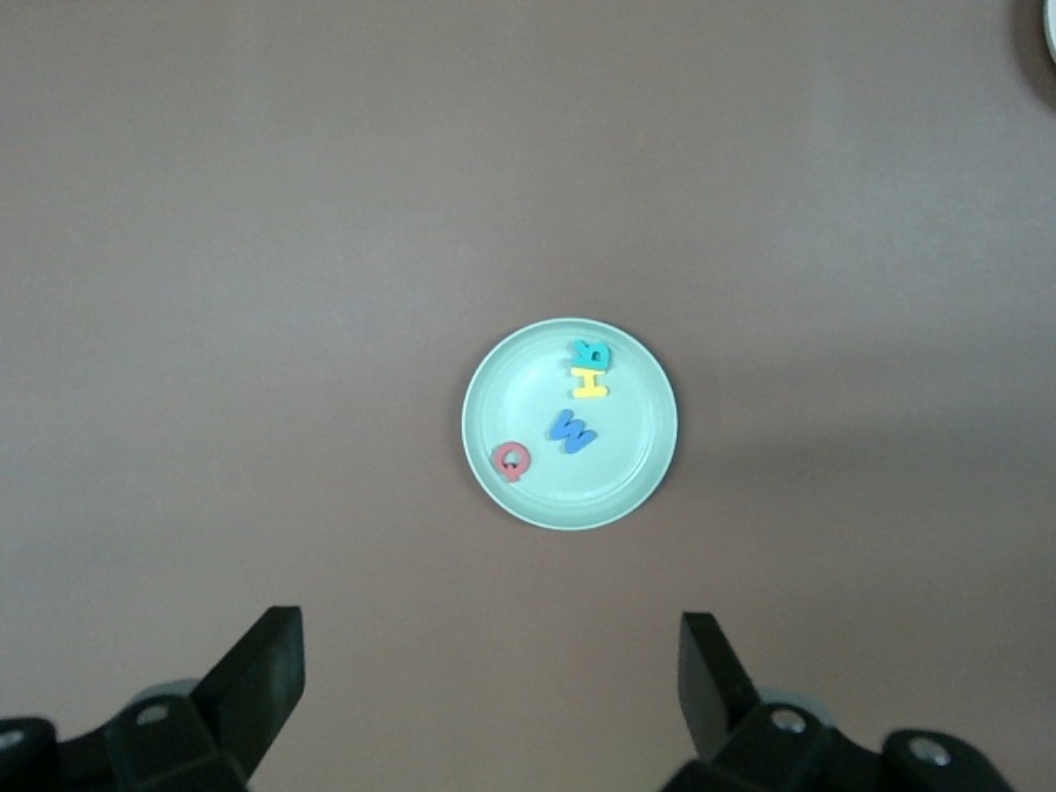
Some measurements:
Q: Tell me the width of the mint green plate at (581, 490) in the real world. (Unit: cm)
A: I'd put it at 19.8 cm.
Q: Give the depth of the mint green plate at (581, 490) relative to the camera. (Unit: cm)
A: The camera is 61.7 cm from the mint green plate at (581, 490).
